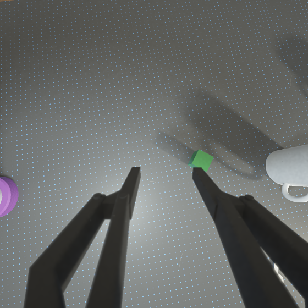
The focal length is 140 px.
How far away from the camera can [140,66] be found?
0.368 meters

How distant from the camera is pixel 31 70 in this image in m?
0.360

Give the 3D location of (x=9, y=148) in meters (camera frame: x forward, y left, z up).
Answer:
(0.328, 0.340, 0.012)

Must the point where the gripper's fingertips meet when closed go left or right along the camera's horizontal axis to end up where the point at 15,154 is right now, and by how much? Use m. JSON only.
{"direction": "left", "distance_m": 0.336}

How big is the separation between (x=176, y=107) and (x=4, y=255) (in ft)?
1.656

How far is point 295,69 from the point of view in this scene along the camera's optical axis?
37.8cm

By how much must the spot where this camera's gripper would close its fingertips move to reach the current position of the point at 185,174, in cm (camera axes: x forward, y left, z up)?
(19.8, -6.2, -3.1)

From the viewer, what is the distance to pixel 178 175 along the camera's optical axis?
32.7 cm

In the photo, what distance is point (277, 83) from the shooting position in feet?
1.213

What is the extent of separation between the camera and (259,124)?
0.351 meters

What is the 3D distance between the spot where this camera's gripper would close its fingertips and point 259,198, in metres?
0.315

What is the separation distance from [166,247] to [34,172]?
0.344 m

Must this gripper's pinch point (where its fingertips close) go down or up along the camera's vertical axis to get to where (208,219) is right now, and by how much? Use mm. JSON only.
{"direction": "down", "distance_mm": 130}

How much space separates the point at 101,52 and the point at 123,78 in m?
0.098

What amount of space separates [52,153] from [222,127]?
1.371 feet

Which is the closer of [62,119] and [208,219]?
[208,219]

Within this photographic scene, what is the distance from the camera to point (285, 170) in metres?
0.287

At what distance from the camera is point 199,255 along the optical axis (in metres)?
0.302

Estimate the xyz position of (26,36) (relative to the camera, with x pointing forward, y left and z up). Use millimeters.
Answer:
(374, 343, 318)

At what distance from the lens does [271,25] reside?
0.398 meters

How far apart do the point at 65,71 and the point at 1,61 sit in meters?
0.166

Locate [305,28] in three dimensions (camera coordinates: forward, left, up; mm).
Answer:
(399, -435, 360)

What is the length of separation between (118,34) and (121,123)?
10.22 inches
